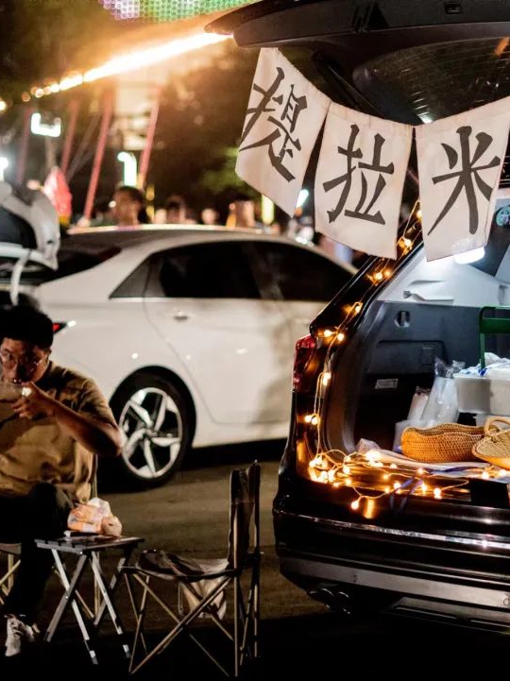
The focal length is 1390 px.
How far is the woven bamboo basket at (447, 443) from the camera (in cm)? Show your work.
Endpoints: (400, 443), (483, 437)
Real span ≈ 31.4 cm
Span in the image = √((483 − 400)² + (443 − 437)²) = 83 px
Depth = focal length × real span / span in the image = 1390 × 31.4 / 83 = 525.9 cm
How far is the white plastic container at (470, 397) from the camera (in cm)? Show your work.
Endpoints: (472, 375), (472, 414)
Real span ≈ 16.9 cm
Span in the image = 414 − 375 = 39 px
Depth = focal length × real span / span in the image = 1390 × 16.9 / 39 = 602.3 cm
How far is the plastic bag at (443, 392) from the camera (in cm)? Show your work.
Endpoints: (454, 362), (437, 425)
Real span ≈ 27.9 cm
Span in the image = √((454 − 437)² + (425 − 362)²) = 65 px
Depth = focal length × real span / span in the image = 1390 × 27.9 / 65 = 596.6 cm
